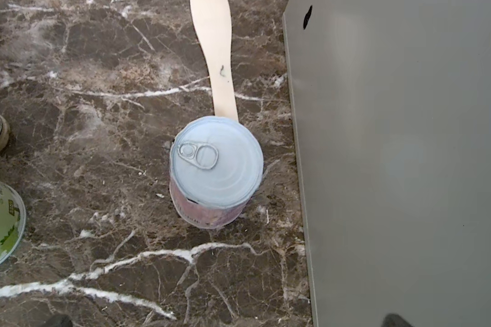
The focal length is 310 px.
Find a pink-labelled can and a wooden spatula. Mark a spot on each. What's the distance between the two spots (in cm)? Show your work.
Pink-labelled can: pixel (216, 154), depth ≈ 24.4 cm
Wooden spatula: pixel (209, 7), depth ≈ 38.7 cm
Difference across the image ≈ 17.8 cm
Depth difference = 38.7 − 24.4 = 14.3 cm
Total distance = √(difference across the image² + depth difference²) = √(17.8² + 14.3²) = 22.8 cm
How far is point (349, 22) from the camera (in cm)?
23.6
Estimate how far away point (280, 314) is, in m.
0.262
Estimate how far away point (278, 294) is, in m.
0.268
